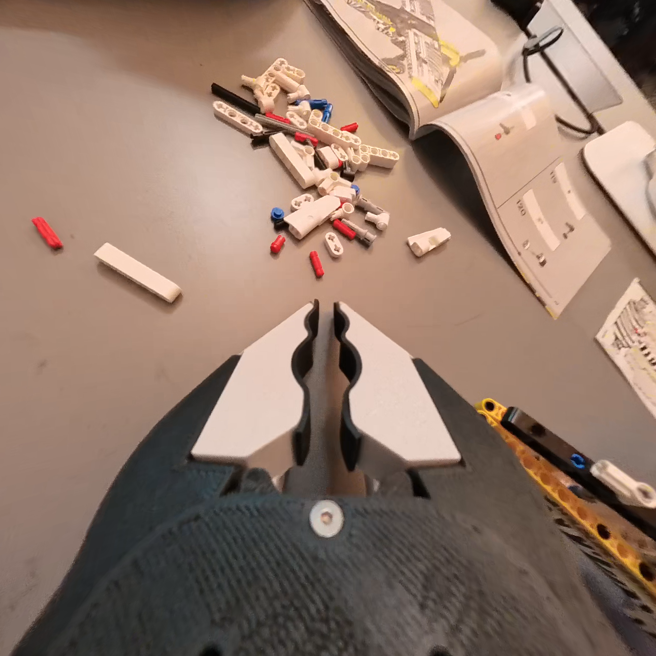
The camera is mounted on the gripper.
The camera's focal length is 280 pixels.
Q: please estimate depth for point (512, 149)
Use inches.
A: 8.4
Q: Which sits further from the lens, point (74, 69) or point (593, 70)?
A: point (593, 70)
Q: Estimate, in the real 3D scene, the distance from point (512, 149) to point (593, 70). Use inches.
A: 12.4
Q: What is the depth value of point (60, 636)? Use inches.
A: 1.6
Q: Report the depth value at point (468, 234). Use inches.
A: 8.2
Q: From point (370, 213), how far is point (60, 636)? Use inches.
A: 7.7
